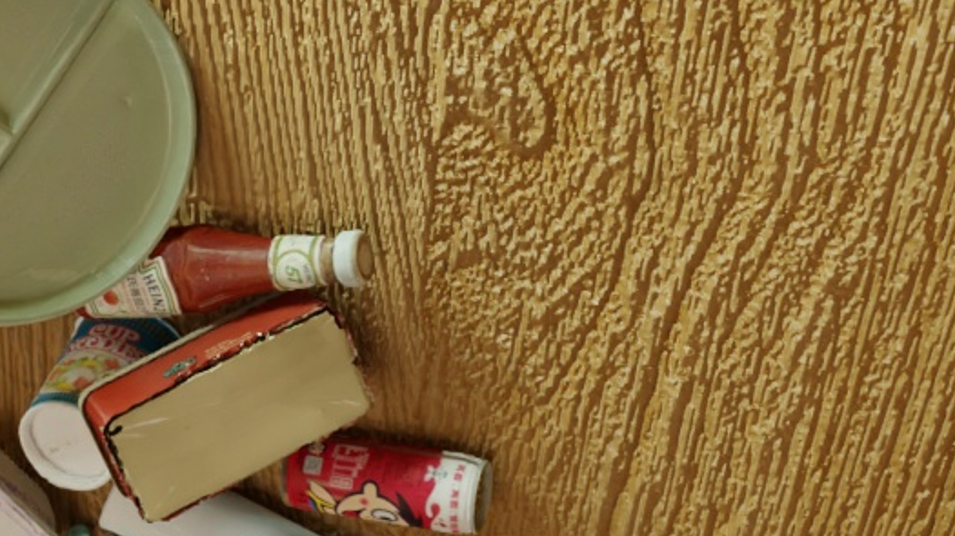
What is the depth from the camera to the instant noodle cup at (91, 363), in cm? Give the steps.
Edges: (135, 319), (55, 486)
Actual span across the view ≈ 12.5 cm
Span in the image = sqrt((135 - 55)^2 + (486 - 319)^2) = 185 px
Focal length ≈ 1670 px
Depth = focal length * actual span / span in the image = 1670 * 12.5 / 185 = 112.8 cm
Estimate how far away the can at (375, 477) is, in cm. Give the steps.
Edges: (285, 465), (488, 498)
Actual span across the view ≈ 13.7 cm
Span in the image = sqrt((488 - 285)^2 + (498 - 465)^2) = 206 px
Depth = focal length * actual span / span in the image = 1670 * 13.7 / 206 = 111.1 cm
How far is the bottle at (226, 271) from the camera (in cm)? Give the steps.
Edges: (81, 309), (368, 263)
Actual span across the view ≈ 18.4 cm
Span in the image = sqrt((368 - 81)^2 + (309 - 263)^2) = 291 px
Depth = focal length * actual span / span in the image = 1670 * 18.4 / 291 = 105.6 cm
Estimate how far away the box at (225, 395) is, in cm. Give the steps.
Edges: (105, 465), (353, 339)
Actual span across the view ≈ 17.5 cm
Span in the image = sqrt((353 - 105)^2 + (465 - 339)^2) = 278 px
Depth = focal length * actual span / span in the image = 1670 * 17.5 / 278 = 105.1 cm
